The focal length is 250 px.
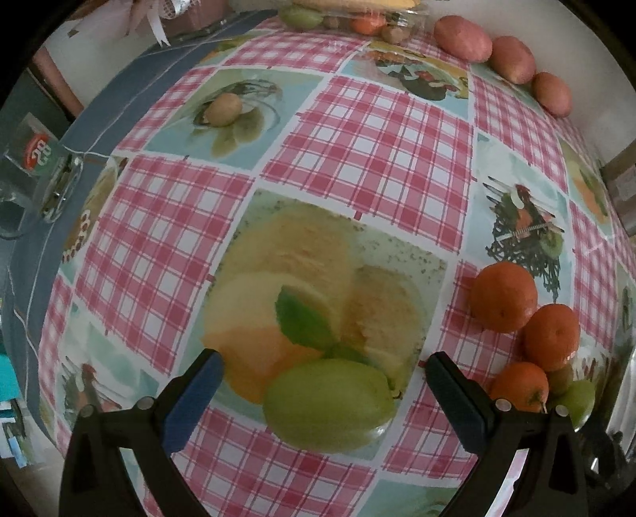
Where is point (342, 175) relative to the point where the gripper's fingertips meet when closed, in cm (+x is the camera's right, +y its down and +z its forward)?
(1.2, -9.5, 0.1)

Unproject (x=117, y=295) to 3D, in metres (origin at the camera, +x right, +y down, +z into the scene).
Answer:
(-0.133, 0.010, 0.117)

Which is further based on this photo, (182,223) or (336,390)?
(182,223)

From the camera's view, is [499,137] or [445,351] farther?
[499,137]

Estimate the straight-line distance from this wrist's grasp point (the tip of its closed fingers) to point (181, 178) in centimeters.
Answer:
13.8

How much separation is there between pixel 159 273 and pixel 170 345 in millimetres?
42

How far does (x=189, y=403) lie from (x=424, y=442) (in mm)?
116

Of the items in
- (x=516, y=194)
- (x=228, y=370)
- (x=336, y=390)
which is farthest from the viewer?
(x=516, y=194)

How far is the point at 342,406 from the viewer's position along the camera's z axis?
77 mm

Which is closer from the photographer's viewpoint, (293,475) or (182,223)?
(293,475)

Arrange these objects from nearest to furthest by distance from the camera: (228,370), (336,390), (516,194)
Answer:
1. (336,390)
2. (228,370)
3. (516,194)

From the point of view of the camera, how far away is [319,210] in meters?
0.127

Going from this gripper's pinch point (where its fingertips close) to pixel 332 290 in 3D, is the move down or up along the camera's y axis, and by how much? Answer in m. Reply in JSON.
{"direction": "up", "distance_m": 0.030}

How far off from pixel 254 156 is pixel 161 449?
0.153m

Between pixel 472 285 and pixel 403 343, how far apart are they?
1.85 inches

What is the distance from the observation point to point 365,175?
131 millimetres

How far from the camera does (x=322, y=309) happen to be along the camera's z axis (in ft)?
0.383

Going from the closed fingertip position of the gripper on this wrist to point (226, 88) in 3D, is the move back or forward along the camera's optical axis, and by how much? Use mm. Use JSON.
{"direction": "forward", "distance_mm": 21}

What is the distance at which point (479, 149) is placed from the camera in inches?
5.43

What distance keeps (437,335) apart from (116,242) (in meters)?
0.210

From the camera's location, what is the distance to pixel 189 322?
115mm

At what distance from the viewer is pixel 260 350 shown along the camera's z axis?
11.3cm

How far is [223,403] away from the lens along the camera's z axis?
107 millimetres

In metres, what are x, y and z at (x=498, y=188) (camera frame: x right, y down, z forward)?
(0.126, -0.065, 0.132)

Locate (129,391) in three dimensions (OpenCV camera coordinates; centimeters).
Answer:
(-12.0, 6.9, 10.5)

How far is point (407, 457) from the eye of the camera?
0.100m

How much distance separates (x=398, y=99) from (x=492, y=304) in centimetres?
16.2
